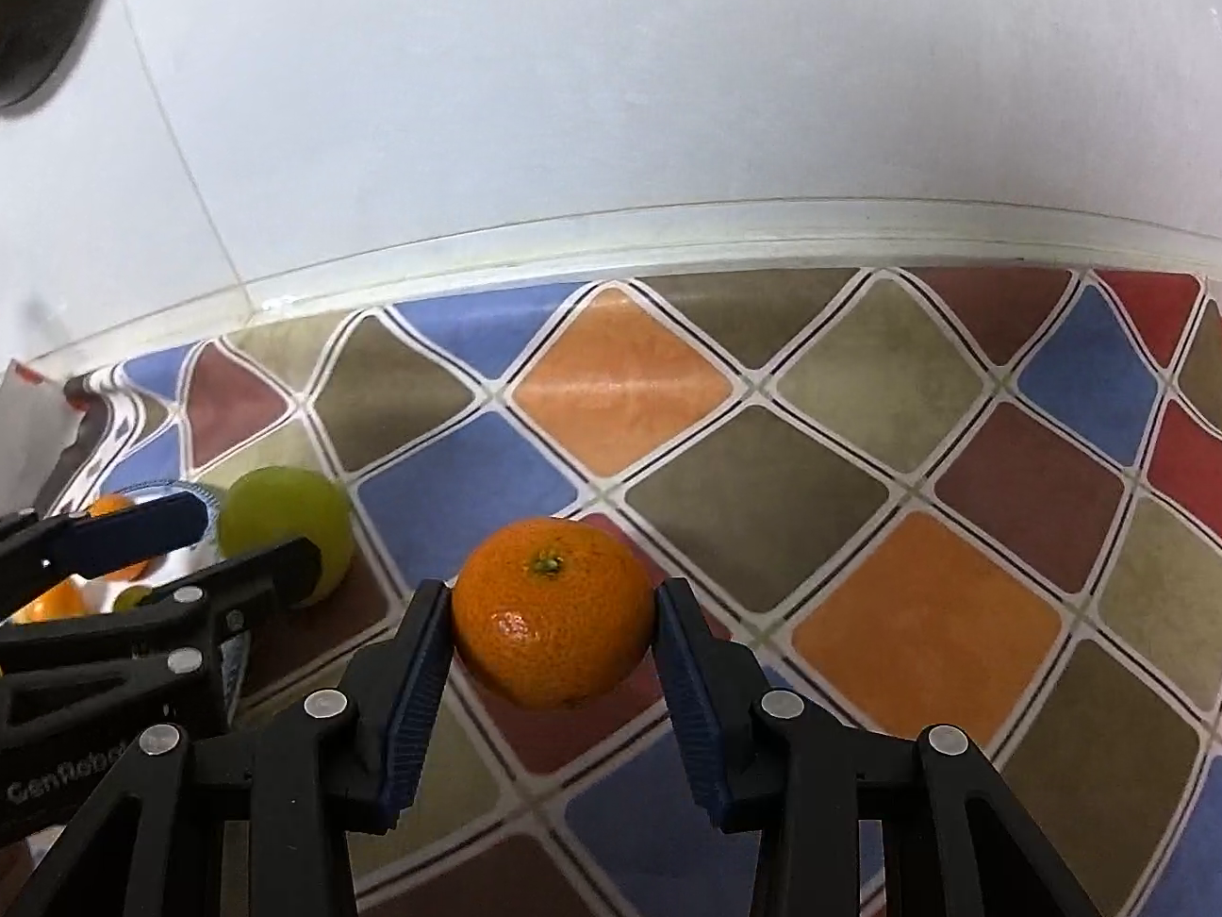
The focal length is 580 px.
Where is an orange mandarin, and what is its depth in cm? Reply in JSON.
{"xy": [553, 611], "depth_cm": 10.1}
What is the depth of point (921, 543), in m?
0.155
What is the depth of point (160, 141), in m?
0.220
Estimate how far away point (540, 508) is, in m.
0.202
